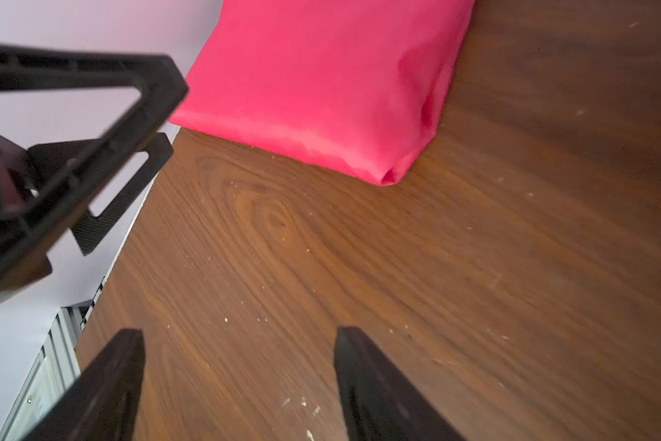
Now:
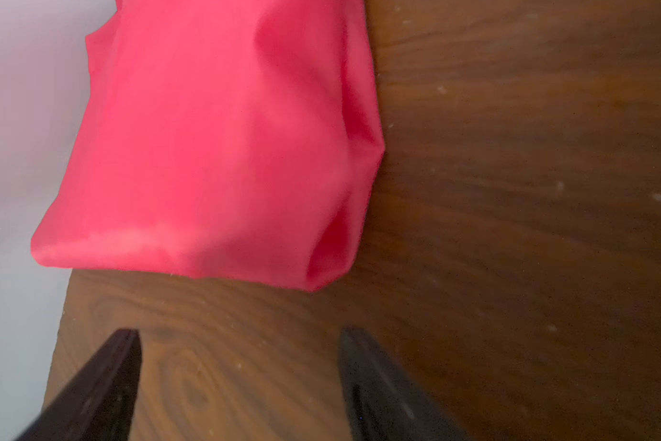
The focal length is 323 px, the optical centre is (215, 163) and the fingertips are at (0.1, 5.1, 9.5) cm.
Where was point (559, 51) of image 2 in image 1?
[532, 124]
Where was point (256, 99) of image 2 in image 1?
[385, 91]
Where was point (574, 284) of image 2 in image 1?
[485, 216]
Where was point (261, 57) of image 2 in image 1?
[394, 75]
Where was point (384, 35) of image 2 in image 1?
[460, 75]
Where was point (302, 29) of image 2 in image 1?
[421, 62]
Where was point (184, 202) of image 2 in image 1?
[326, 125]
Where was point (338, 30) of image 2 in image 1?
[438, 66]
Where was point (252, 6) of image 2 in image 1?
[402, 38]
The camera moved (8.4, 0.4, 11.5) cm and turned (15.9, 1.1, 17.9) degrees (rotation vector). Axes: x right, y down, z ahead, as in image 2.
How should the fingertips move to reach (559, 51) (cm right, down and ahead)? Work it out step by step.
Same point in image 1: (532, 124)
Lens distortion: small
Corrected for the turn = (532, 124) rotated by (-15.9, -1.1, -17.9) degrees = (497, 122)
Parallax in y = 122 − 51 = 71 px
Pixels from centre = 122 − 163 = -41 px
Depth = (focal length × move down − pixels from centre × move ahead) ÷ parallax = (323 × 0.4 − (-41) × 11.5) ÷ 71 = (129.2 − (-471.5)) ÷ 71 = 600.7 ÷ 71 = 8.5 cm
Right of the camera = (x − centre x) × depth ÷ focal length = (559 − 215) × 8.5 ÷ 323 = 9.1 cm
Down from the camera = (y − centre y) × depth ÷ focal length = (51 − 163) × 8.5 ÷ 323 = -2.9 cm
Offset = (right, down, depth) − fingertips = (9.1, -2.9, 8.5) − (0.1, 5.1, 9.5) = (9.0, -8.0, -1.0) cm
Between the fingers? no
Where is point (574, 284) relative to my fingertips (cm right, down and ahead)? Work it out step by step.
Same point in image 1: (485, 216)
Lens distortion: small, but non-square pixels can throw off triangulation
Estimated depth ≈ 7.7 cm
Right of the camera ≈ 8.6 cm
Down from the camera ≈ 2.7 cm
Offset = (right, down, depth) − fingertips = (8.6, 2.7, 7.7) − (0.1, 5.1, 9.5) = (8.5, -2.4, -1.8) cm
Between the fingers? no
